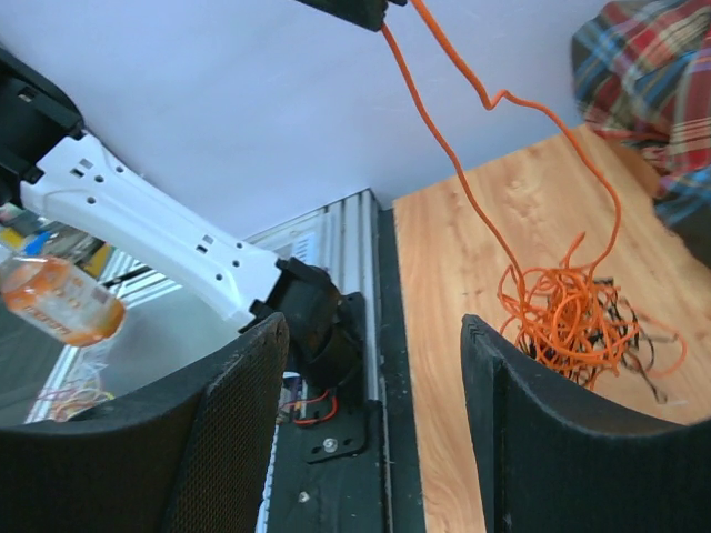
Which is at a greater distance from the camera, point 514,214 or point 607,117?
Point 514,214.
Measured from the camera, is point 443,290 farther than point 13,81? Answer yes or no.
Yes.
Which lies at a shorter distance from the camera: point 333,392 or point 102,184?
Point 102,184.
